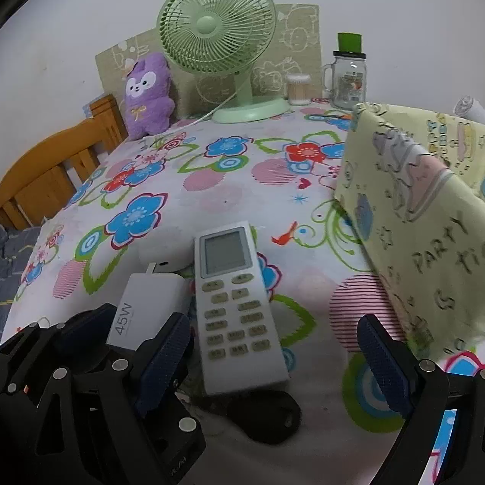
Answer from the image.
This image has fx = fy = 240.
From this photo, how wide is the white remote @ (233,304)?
~4.4 cm.
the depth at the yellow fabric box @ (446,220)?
~7.2 cm.
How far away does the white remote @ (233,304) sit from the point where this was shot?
~13.2 cm.
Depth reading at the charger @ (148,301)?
~13.1 cm.
